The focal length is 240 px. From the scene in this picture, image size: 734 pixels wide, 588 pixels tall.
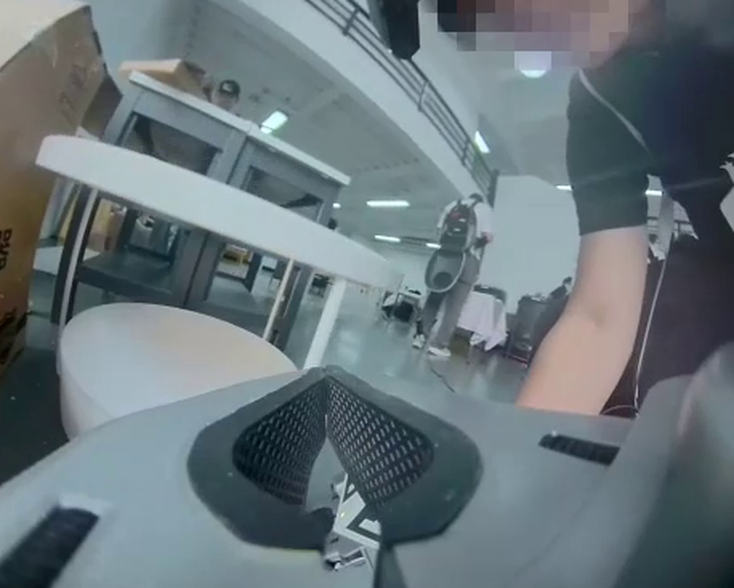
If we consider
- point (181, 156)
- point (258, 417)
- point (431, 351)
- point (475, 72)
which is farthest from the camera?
point (475, 72)

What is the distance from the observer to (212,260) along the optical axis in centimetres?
63.1

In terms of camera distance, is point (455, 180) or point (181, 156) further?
point (455, 180)

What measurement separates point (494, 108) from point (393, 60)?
2.847 m

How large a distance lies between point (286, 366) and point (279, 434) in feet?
1.548

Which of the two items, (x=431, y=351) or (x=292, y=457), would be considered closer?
(x=292, y=457)

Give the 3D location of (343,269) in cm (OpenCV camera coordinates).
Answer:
(-1.7, -1.7, 17.7)

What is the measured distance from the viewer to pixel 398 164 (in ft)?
12.386

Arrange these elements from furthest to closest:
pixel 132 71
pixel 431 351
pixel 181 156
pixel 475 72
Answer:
pixel 475 72
pixel 431 351
pixel 181 156
pixel 132 71

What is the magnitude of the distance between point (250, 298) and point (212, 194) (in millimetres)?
944

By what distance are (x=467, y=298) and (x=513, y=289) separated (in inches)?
111.99

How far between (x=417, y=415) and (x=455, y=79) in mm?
5298

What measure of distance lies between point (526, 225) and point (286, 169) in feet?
17.453

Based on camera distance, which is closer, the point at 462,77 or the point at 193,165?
the point at 193,165

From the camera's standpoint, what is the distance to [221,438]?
0.059 meters

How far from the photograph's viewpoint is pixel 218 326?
0.551 metres

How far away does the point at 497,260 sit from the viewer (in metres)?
4.785

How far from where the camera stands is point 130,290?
486 mm

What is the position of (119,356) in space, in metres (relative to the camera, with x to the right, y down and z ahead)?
(-0.353, 0.113, 0.246)

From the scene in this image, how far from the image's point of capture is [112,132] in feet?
1.067

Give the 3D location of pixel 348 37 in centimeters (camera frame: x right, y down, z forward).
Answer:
(-5.6, -290.0, 184.9)

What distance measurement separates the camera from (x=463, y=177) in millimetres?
3883

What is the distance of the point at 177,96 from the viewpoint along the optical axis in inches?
15.45
